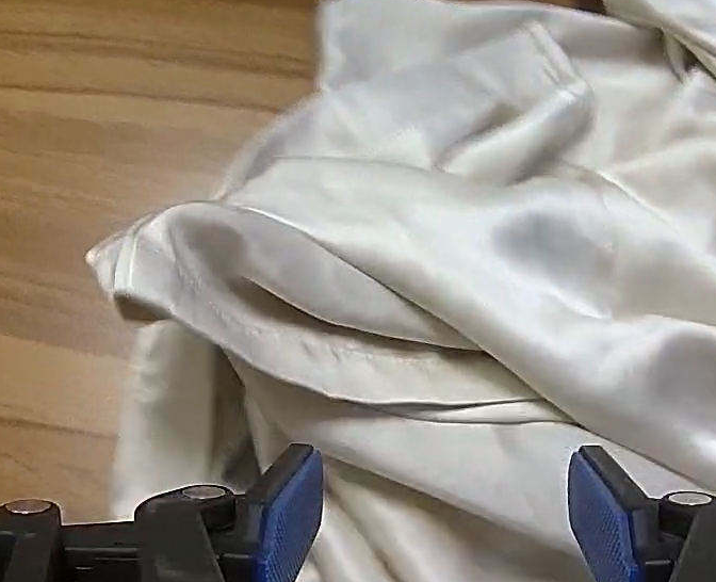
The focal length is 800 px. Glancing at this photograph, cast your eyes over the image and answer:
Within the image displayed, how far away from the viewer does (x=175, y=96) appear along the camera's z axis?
0.330m

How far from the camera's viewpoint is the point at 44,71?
33.3 centimetres

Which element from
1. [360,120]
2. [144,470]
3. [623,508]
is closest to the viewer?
[623,508]

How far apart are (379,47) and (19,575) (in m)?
0.301

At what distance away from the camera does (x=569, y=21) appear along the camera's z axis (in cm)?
35.3

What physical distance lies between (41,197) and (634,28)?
282 millimetres

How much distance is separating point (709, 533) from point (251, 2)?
336 mm

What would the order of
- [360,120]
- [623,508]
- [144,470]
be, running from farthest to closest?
[360,120]
[144,470]
[623,508]

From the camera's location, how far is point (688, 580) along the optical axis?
0.245ft

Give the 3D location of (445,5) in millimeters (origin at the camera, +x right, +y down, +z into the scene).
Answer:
(38, -131, 349)

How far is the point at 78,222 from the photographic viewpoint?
0.298 meters

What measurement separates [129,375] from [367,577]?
105 mm

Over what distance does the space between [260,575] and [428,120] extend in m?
0.252

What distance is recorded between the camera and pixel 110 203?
0.303 meters

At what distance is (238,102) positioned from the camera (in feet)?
1.083

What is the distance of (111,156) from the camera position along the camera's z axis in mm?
312

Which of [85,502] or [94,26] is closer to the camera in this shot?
[85,502]

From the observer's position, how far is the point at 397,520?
235mm

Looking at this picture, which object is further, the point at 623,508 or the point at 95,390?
the point at 95,390

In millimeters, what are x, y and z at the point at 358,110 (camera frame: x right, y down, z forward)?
(0, -73, 318)

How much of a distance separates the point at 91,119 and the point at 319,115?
0.323 ft

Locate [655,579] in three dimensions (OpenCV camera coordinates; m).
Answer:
(0.035, 0.036, 0.088)
